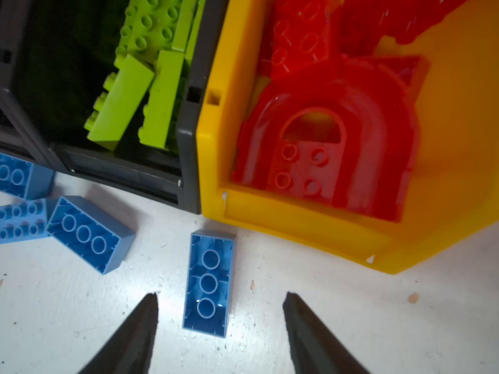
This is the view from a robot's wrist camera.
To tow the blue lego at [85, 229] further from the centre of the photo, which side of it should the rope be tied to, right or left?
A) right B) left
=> B) left
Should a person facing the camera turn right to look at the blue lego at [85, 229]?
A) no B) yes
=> B) yes
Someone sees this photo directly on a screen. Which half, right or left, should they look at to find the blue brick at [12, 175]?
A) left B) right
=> A) left
